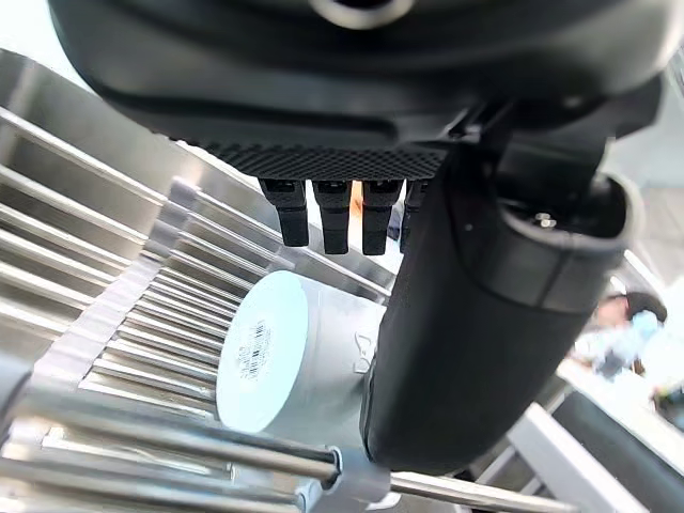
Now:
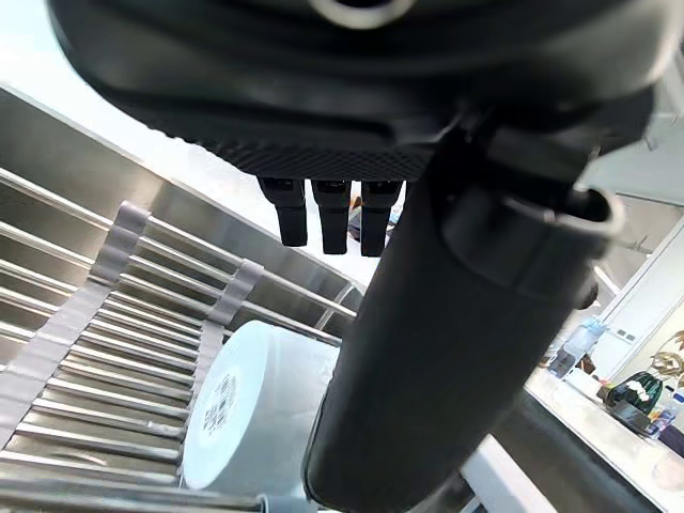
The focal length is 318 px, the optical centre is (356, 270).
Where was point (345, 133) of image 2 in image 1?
on the gripper
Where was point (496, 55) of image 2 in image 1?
on the gripper
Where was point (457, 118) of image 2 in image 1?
on the gripper
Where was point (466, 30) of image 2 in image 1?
on the gripper
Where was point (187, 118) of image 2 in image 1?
on the gripper
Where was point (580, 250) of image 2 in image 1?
on the gripper
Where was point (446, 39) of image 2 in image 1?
on the gripper
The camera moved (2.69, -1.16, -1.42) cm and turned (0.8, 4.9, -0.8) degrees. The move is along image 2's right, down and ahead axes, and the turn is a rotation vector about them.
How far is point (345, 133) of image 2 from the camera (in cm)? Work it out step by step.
In image 1: it moves with the camera, so can't triangulate
Estimated depth ≈ 5.0 cm
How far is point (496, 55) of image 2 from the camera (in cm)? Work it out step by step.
In image 1: it moves with the camera, so can't triangulate
Estimated depth ≈ 3.8 cm
